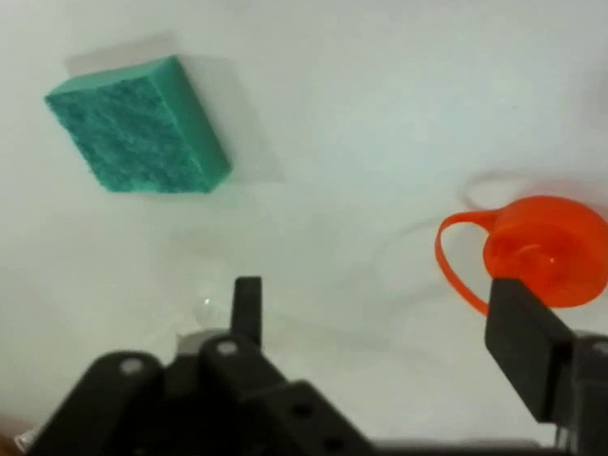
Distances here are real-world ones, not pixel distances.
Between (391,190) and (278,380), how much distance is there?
14.3 cm

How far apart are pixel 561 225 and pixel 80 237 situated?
314 mm

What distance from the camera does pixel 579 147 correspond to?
0.194 metres

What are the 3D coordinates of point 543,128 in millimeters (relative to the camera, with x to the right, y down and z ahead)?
(76, -32, 195)

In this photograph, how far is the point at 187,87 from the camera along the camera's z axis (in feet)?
0.837

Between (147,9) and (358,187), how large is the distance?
0.114 metres

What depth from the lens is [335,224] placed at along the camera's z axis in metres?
0.270

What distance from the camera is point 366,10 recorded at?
0.648 feet

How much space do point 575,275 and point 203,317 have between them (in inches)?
9.66

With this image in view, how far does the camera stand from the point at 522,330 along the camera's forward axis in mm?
148

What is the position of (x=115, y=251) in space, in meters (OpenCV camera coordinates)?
(-0.127, 0.016, 0.392)

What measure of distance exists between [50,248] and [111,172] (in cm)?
17.5

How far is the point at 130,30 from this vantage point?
254 millimetres

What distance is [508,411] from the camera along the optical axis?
293 mm

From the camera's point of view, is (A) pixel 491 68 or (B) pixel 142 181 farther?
(B) pixel 142 181

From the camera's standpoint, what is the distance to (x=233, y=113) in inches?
10.08

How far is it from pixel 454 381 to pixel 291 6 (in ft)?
0.640

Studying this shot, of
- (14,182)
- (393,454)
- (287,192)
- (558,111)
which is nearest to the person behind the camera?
(393,454)

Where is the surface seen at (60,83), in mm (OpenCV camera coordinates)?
(-127, -75, 303)

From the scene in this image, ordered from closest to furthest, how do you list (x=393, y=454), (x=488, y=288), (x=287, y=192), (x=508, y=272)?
(x=393, y=454) < (x=508, y=272) < (x=488, y=288) < (x=287, y=192)

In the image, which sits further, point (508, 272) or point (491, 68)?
point (508, 272)

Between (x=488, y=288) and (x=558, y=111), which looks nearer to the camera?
(x=558, y=111)

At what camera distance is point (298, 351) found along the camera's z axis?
0.355 m
